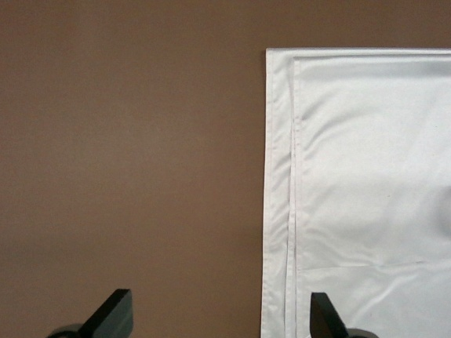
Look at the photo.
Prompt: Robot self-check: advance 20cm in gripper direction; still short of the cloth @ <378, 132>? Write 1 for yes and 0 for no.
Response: 1

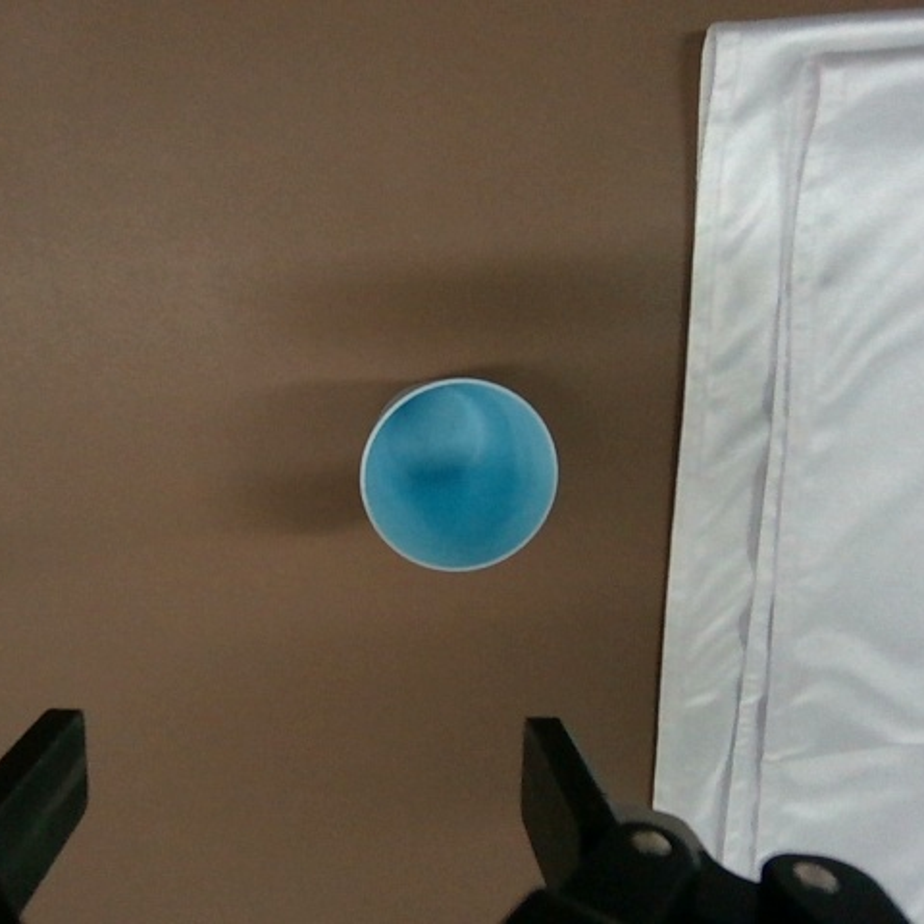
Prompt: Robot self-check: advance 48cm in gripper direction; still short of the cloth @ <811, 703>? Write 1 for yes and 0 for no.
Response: 0

